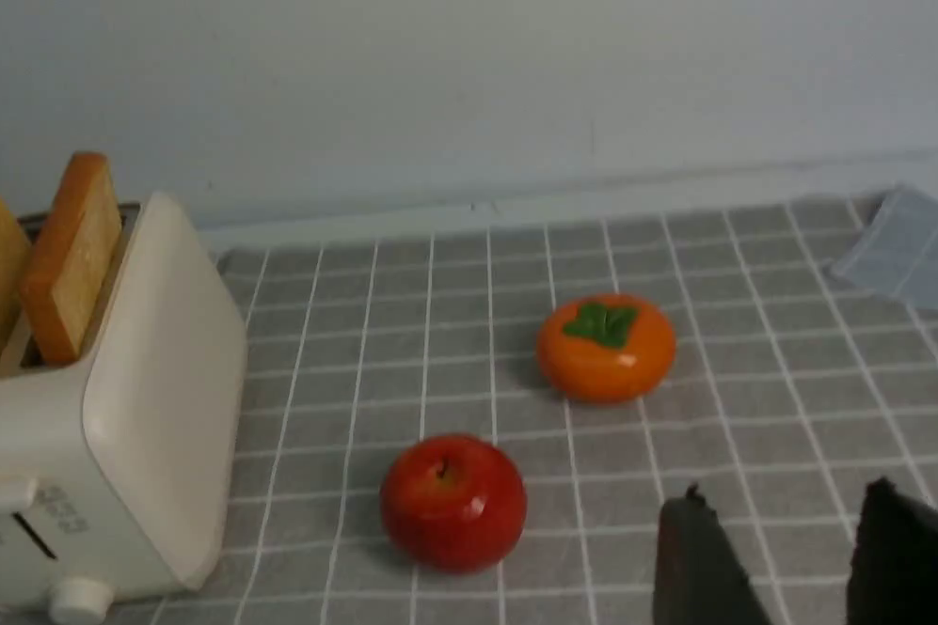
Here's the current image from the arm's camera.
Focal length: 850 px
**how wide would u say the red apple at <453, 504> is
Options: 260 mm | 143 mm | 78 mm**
78 mm

